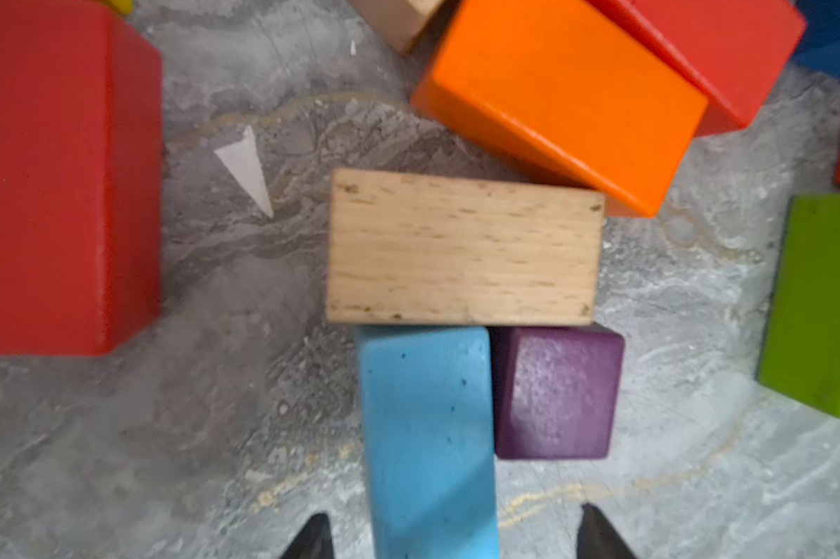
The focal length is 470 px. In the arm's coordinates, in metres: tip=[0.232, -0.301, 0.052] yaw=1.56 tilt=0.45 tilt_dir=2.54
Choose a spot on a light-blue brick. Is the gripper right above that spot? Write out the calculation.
Light-blue brick: pixel (426, 457)
Spot straight below the gripper: (445, 502)
Error right in the picture ≈ -0.004 m
Error up in the picture ≈ 0.010 m
Picture right, in the arm's axes = (cos(yaw), sin(yaw)) = (cos(1.56), sin(1.56)) = (0.011, 1.000)
Picture up, in the arm's axes = (-sin(yaw), cos(yaw)) = (-1.000, 0.011)
Move = error right · picture right + error up · picture up = -0.004 · (0.011, 1.000) + 0.010 · (-1.000, 0.011) = (-0.010, -0.004) m
Goal = tip + move = (0.232, -0.301) + (-0.010, -0.004) = (0.222, -0.305) m
Distance to move = √((-0.010)² + (-0.004)²) = 0.011 m
Lined up (within 0.02 m)? 0.011 < 0.02, so yes
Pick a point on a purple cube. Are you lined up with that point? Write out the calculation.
Purple cube: pixel (554, 391)
Spot straight below the gripper: (445, 502)
Error right in the picture ≈ 0.026 m
Error up in the picture ≈ 0.021 m
Picture right, in the arm's axes = (cos(yaw), sin(yaw)) = (cos(1.56), sin(1.56)) = (0.011, 1.000)
Picture up, in the arm's axes = (-sin(yaw), cos(yaw)) = (-1.000, 0.011)
Move = error right · picture right + error up · picture up = 0.026 · (0.011, 1.000) + 0.021 · (-1.000, 0.011) = (-0.021, 0.026) m
Goal = tip + move = (0.232, -0.301) + (-0.021, 0.026) = (0.211, -0.275) m
Distance to move = √((-0.021)² + 0.026²) = 0.033 m
Lined up (within 0.02 m)? 0.033 ≥ 0.02, so no
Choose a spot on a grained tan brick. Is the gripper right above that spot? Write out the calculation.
Grained tan brick: pixel (465, 248)
Spot straight below the gripper: (445, 502)
Error right in the picture ≈ 0.004 m
Error up in the picture ≈ 0.052 m
Picture right, in the arm's axes = (cos(yaw), sin(yaw)) = (cos(1.56), sin(1.56)) = (0.011, 1.000)
Picture up, in the arm's axes = (-sin(yaw), cos(yaw)) = (-1.000, 0.011)
Move = error right · picture right + error up · picture up = 0.004 · (0.011, 1.000) + 0.052 · (-1.000, 0.011) = (-0.052, 0.005) m
Goal = tip + move = (0.232, -0.301) + (-0.052, 0.005) = (0.180, -0.296) m
Distance to move = √((-0.052)² + 0.005²) = 0.052 m
Lined up (within 0.02 m)? 0.052 ≥ 0.02, so no
